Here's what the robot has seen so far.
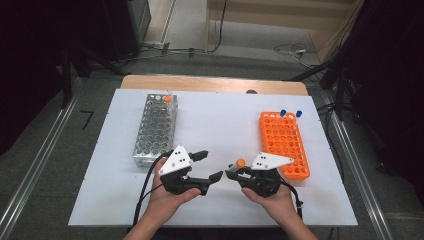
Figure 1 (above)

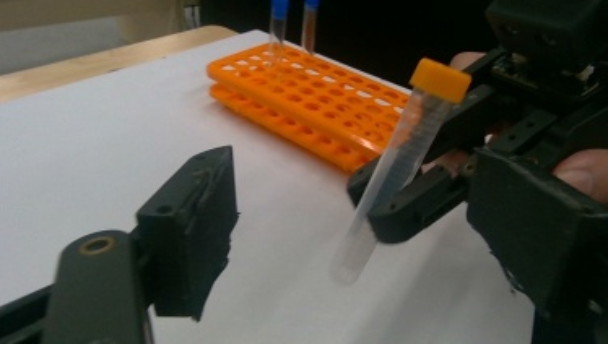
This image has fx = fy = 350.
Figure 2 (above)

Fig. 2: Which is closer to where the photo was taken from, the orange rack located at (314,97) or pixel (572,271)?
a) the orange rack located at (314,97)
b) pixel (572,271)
b
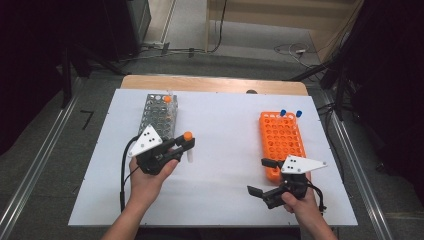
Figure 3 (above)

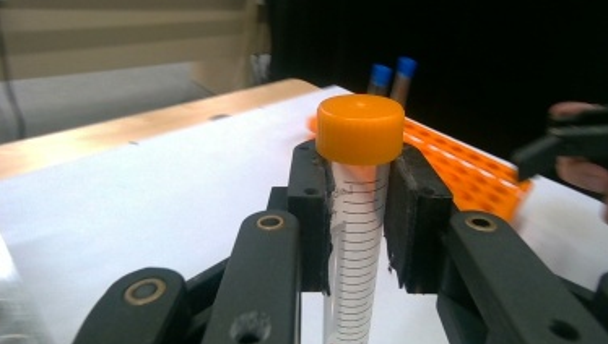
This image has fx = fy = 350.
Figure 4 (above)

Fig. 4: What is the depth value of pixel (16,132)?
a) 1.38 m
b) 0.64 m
a
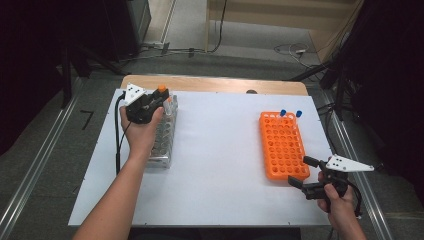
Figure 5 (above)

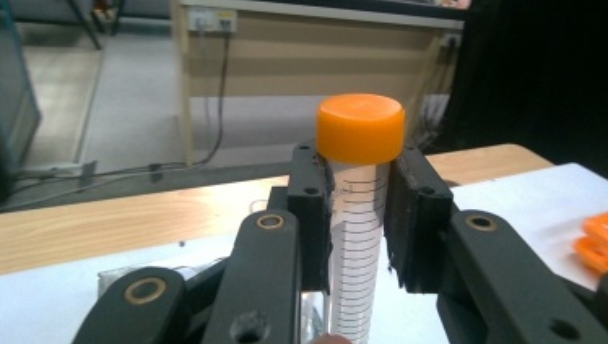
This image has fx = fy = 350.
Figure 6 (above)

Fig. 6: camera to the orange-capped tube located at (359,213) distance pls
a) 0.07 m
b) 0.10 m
b
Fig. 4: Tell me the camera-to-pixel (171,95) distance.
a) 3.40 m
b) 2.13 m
b
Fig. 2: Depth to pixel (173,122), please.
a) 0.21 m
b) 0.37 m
b
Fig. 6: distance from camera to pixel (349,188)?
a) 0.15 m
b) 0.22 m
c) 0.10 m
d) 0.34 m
c
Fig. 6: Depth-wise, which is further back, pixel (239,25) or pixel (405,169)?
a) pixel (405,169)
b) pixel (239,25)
b
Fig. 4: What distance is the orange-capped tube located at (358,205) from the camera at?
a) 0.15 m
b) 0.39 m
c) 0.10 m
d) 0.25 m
c
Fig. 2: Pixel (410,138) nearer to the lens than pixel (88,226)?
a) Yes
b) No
a
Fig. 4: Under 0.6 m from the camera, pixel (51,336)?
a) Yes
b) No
a
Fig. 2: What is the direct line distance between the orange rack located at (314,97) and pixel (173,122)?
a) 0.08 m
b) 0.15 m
b
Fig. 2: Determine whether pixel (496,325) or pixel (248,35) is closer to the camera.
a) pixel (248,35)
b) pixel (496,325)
b
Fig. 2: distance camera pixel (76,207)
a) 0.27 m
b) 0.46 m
a
